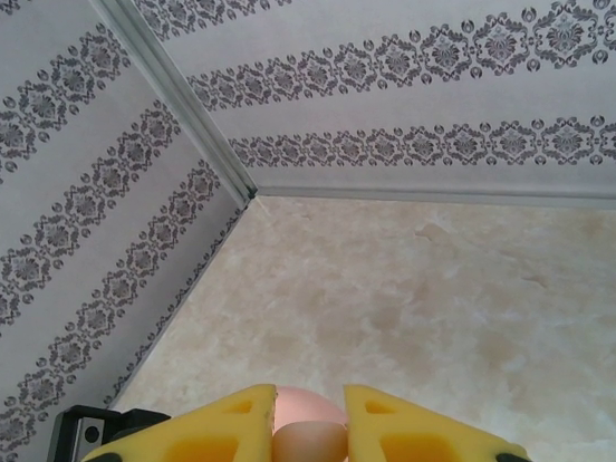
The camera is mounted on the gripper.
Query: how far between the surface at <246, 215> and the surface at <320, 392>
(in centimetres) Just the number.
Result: 39.9
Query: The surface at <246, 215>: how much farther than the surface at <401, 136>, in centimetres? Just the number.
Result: 19.3
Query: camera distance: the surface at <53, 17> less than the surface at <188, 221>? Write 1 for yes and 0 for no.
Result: 1
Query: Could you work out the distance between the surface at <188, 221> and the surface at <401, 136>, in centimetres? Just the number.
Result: 41.6
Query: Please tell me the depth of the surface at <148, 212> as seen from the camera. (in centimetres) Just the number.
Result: 74.7
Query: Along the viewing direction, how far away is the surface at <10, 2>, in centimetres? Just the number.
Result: 56.1
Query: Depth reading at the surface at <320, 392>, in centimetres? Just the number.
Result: 51.5
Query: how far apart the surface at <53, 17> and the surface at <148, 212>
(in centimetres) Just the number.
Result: 30.9
